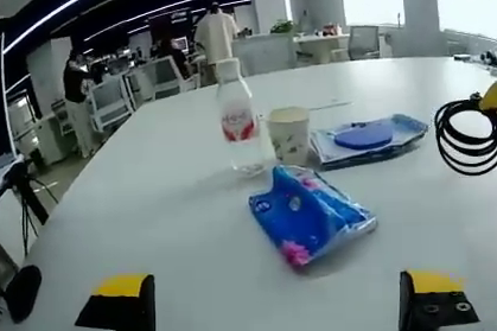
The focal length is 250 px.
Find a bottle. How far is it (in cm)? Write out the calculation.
Position in the image: (234, 94)
Edges: (221, 119), (255, 114)
Apparent span = sqrt((255 - 221)**2 + (119 - 114)**2) = 34 px
Actual span ~ 4.8 cm
Distance = focal length * actual span / apparent span = 250 * 4.8 / 34 = 35.3 cm
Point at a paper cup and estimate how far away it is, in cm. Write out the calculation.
Position in the image: (288, 121)
Edges: (269, 135), (308, 135)
Apparent span = 308 - 269 = 39 px
Actual span ~ 5.7 cm
Distance = focal length * actual span / apparent span = 250 * 5.7 / 39 = 36.5 cm
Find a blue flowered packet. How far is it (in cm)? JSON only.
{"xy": [305, 215], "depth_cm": 27.5}
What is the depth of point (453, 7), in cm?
176.6
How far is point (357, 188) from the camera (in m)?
0.323
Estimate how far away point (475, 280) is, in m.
0.166
